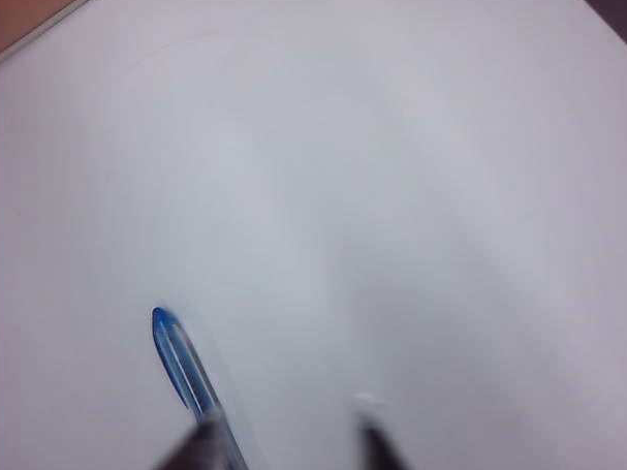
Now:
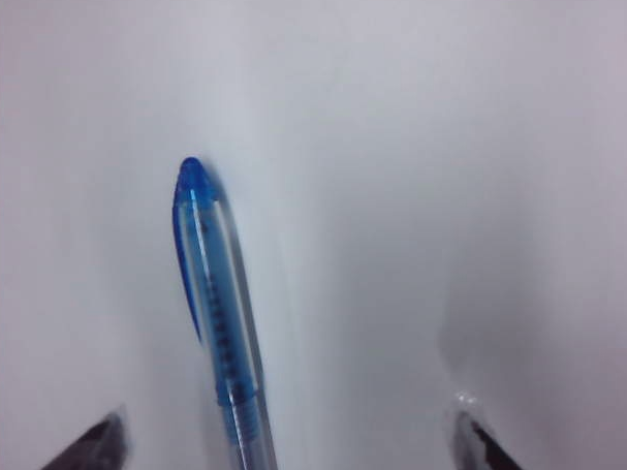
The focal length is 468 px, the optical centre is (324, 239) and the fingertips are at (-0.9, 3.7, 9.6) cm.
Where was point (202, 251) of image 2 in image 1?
[173, 350]
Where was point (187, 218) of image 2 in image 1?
[161, 337]
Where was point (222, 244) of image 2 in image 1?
[182, 344]
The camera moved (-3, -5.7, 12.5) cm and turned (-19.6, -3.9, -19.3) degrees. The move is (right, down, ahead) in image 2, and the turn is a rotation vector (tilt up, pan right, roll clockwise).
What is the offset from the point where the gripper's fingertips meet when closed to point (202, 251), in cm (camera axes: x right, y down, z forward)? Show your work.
In image 1: (173, 350)
Lens distortion: small
Without the rotation = (173, 350) rotated by (19.6, 3.9, 19.3) degrees = (207, 141)
Shift in y = 141 - 251 = -110 px
Pixels from centre = 141 - 239 = -98 px
Depth = (focal length · move down - pixels from centre · move ahead) / shift = (468 · (-5.7) - (-98) · 12.5) / (-110) = (-2667.6 - (-1225)) / (-110) = -1442.6 / (-110) = 13.1 cm
Right of the camera = (x - centre x) · depth / focal length = (202 - 324) · 13.1 / 468 = -3.4 cm
Down from the camera = (y - centre y) · depth / focal length = (251 - 239) · 13.1 / 468 = 0.3 cm
From the fingertips = (right, down, depth) - fingertips = (-3.4, 0.3, 13.1) - (-0.9, 3.7, 9.6) = (-2.5, -3.4, 3.5) cm
If I closed now, would that point be between the fingertips? no
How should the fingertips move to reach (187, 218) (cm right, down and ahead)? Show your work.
In image 1: (161, 337)
Lens distortion: small
Without the rotation = (161, 337) rotated by (19.6, 3.9, 19.3) degrees = (199, 124)
Shift in y = 124 - 218 = -94 px
Pixels from centre = 124 - 239 = -115 px
Depth = (focal length · move down - pixels from centre · move ahead) / shift = (468 · (-5.7) - (-115) · 12.5) / (-94) = (-2667.6 - (-1437.5)) / (-94) = -1230.1 / (-94) = 13.1 cm
Right of the camera = (x - centre x) · depth / focal length = (187 - 324) · 13.1 / 468 = -3.8 cm
Down from the camera = (y - centre y) · depth / focal length = (218 - 239) · 13.1 / 468 = -0.6 cm
From the fingertips = (right, down, depth) - fingertips = (-3.8, -0.6, 13.1) - (-0.9, 3.7, 9.6) = (-2.9, -4.3, 3.5) cm
If I closed now, would that point be between the fingertips? no
